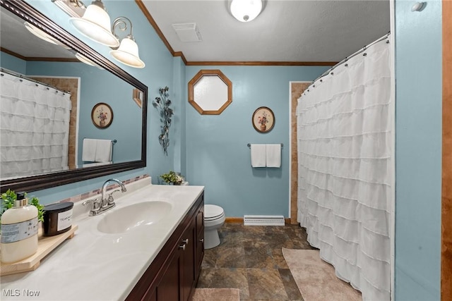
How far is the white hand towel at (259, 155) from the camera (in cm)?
245.7
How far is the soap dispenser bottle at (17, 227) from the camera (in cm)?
51.4
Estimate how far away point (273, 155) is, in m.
2.451
